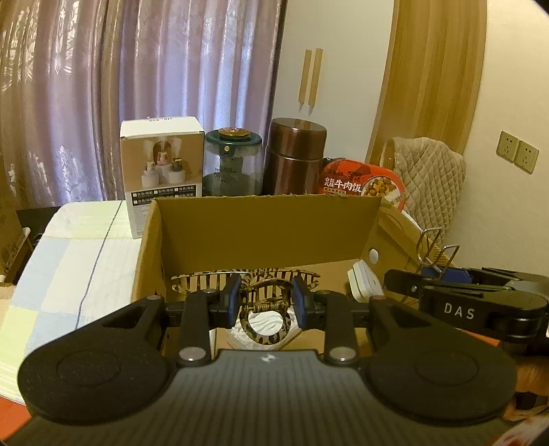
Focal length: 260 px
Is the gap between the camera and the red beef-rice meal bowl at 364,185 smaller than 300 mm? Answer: no
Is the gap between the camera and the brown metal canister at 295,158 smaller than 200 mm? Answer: no
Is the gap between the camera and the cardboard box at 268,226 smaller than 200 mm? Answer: no
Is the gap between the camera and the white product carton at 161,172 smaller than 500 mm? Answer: yes
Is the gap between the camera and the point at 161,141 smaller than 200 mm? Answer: no
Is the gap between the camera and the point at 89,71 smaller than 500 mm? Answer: no
